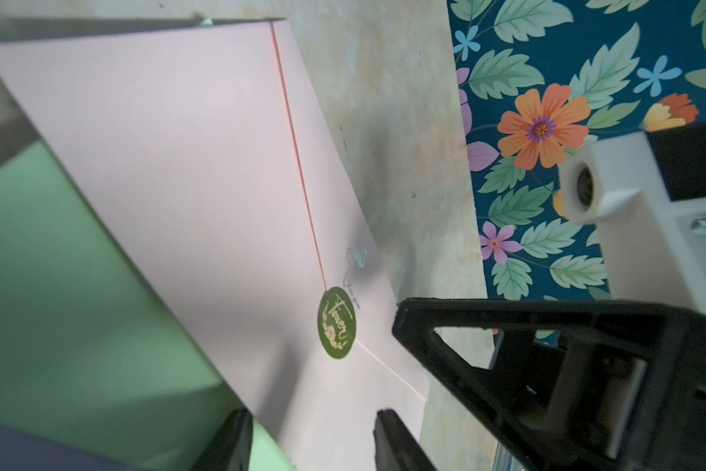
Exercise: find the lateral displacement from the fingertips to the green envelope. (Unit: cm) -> left by 6.3 cm
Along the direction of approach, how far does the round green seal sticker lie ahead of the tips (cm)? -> 5.3 cm
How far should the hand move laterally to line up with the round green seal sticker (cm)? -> right by 0.9 cm
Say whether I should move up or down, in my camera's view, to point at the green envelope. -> up
